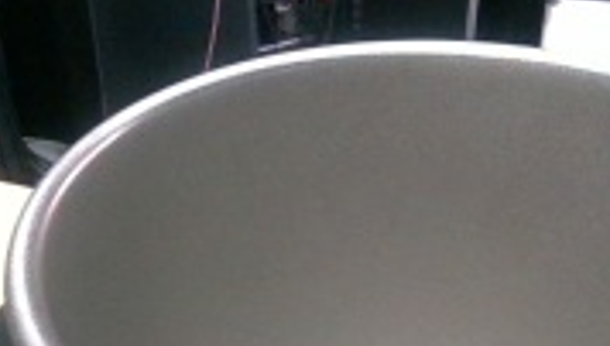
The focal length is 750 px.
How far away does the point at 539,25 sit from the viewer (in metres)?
1.715

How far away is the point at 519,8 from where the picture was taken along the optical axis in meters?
1.723

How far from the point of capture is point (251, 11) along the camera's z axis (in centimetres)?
149.0

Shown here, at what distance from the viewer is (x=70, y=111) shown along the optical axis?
1.444 meters

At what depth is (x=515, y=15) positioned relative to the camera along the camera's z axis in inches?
68.22

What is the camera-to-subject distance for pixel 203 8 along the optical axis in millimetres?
1425

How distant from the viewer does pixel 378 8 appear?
1.988m
